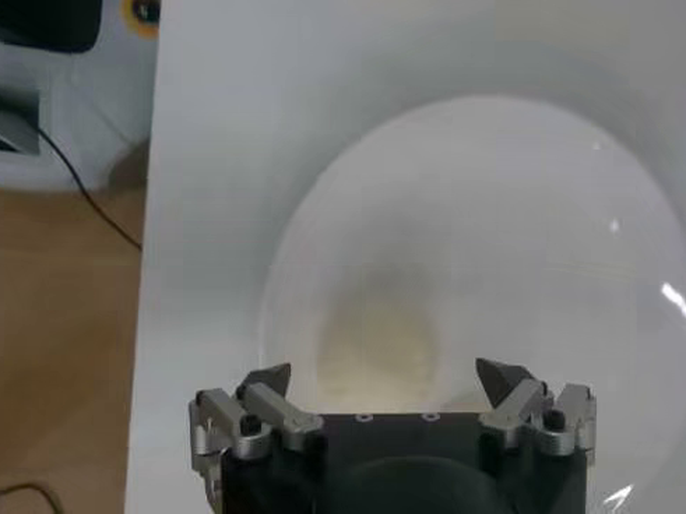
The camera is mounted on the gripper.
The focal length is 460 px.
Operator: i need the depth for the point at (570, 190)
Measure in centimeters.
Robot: About 32.1 centimeters.
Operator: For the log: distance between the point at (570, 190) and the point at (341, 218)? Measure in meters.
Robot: About 0.166 meters.
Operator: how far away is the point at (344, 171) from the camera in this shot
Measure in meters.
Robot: About 0.292 meters.
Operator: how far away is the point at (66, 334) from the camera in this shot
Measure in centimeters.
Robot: About 105.9 centimeters.
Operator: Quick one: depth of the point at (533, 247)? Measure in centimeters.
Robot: About 32.4 centimeters.
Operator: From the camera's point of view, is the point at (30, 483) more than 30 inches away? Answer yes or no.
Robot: Yes.
